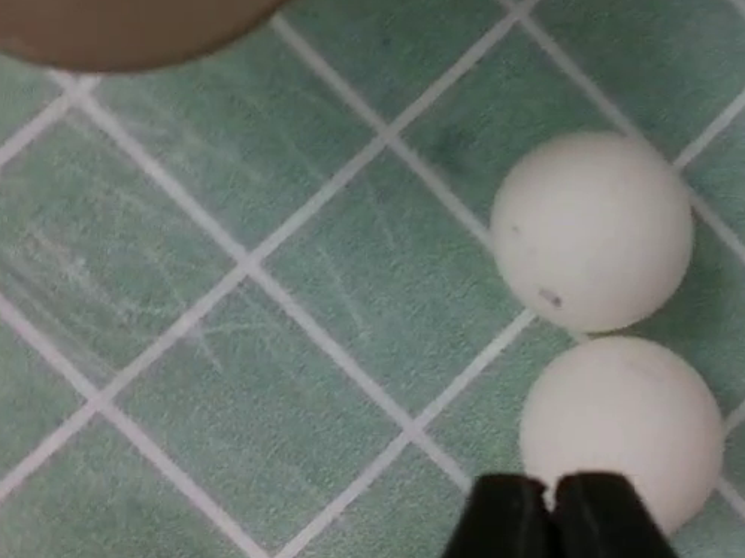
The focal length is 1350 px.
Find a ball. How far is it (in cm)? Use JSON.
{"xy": [594, 203], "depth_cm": 25.3}
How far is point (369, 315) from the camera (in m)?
0.28
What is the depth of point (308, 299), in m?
0.28
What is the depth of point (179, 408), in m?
0.27
